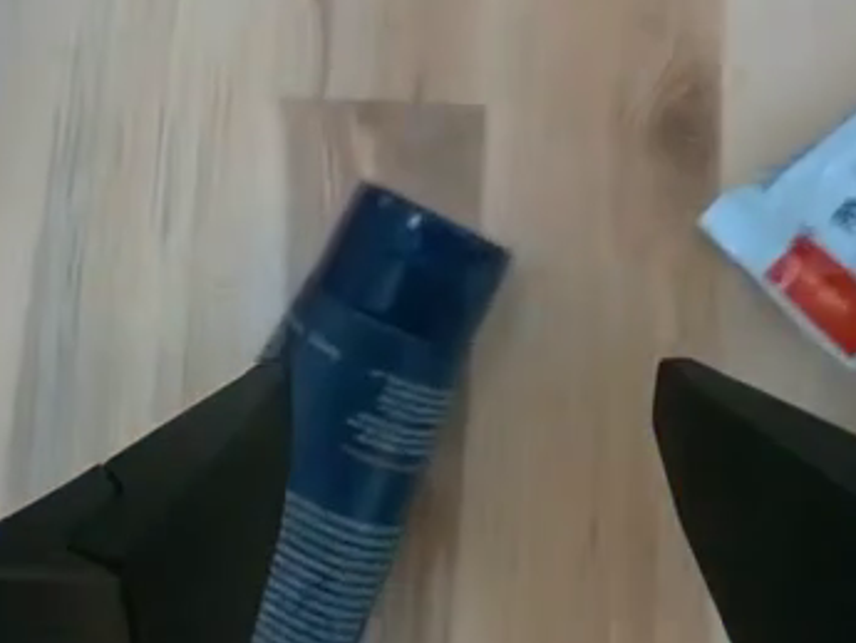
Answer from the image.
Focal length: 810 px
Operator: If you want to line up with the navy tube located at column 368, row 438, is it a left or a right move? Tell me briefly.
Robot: Going by the photo, left.
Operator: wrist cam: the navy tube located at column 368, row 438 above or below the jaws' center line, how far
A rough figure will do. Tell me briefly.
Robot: Roughly 18 millimeters down.
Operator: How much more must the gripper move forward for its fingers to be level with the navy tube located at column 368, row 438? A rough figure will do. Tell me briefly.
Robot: The navy tube located at column 368, row 438: 13 millimeters.
